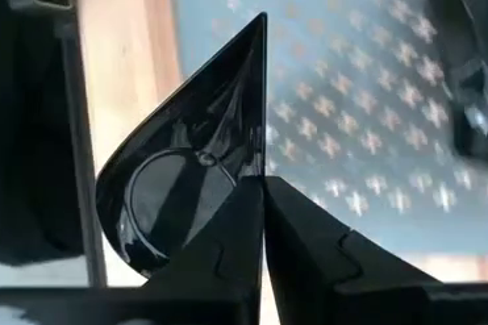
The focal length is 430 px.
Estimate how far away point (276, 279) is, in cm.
9.0
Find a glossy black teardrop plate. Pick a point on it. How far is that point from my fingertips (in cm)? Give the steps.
Where the fingertips would meet: at (272, 199), depth ≈ 10.9 cm
Glossy black teardrop plate: at (178, 163), depth ≈ 12.9 cm
Ahead = object depth − fingertip depth = 12.9 − 10.9 = 2.0 cm
Right of the fingertips ≈ -2.6 cm
Down from the fingertips ≈ -0.7 cm
Straight-line distance = √(ahead² + right² + down²) = √(2.0² + (-2.6)² + (-0.7)²) = 3.4 cm
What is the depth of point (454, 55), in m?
0.15
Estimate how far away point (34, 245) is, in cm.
66.2
